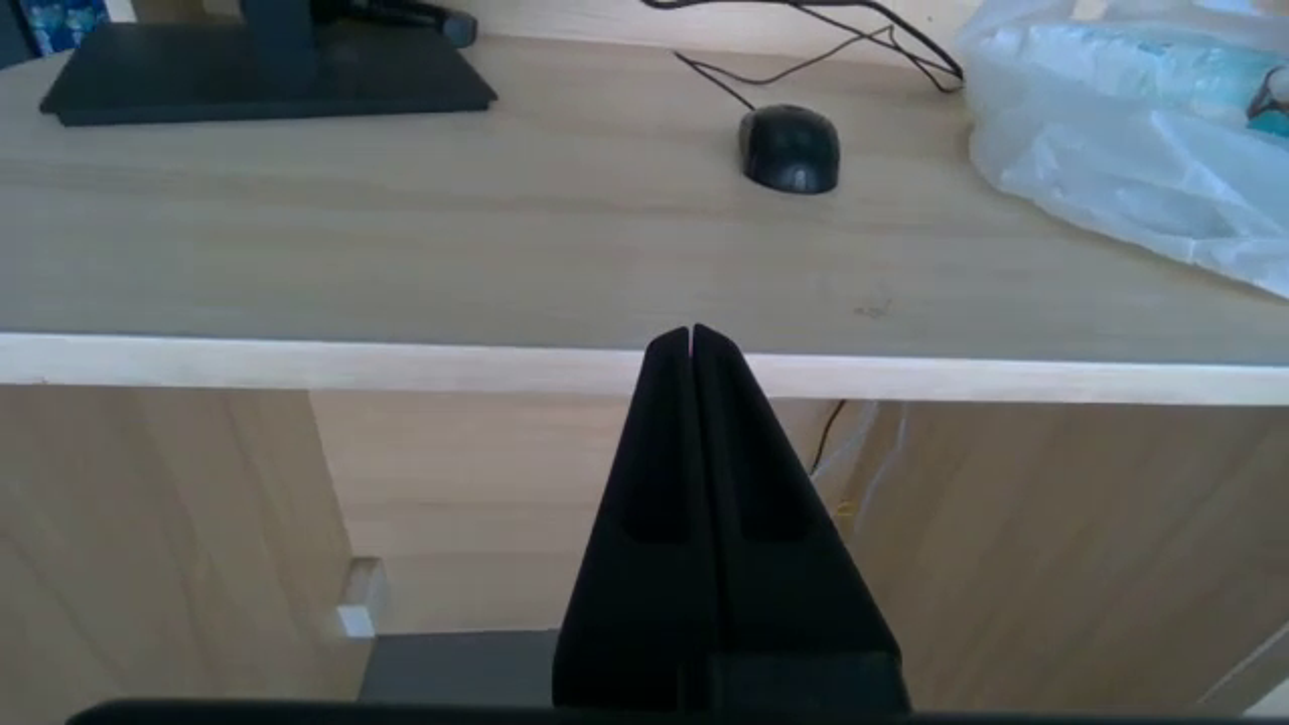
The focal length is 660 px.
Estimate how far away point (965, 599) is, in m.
0.725
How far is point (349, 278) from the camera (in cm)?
25.9
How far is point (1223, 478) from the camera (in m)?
0.445
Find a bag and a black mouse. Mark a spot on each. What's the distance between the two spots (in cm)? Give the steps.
Bag: pixel (1130, 91), depth ≈ 31.5 cm
Black mouse: pixel (790, 143), depth ≈ 34.3 cm
Offset in the image plane ≈ 16.6 cm
Depth offset = 34.3 − 31.5 = 2.8 cm
Straight-line distance = √(offset in the image plane² + depth offset²) = √(16.6² + 2.8²) = 16.8 cm
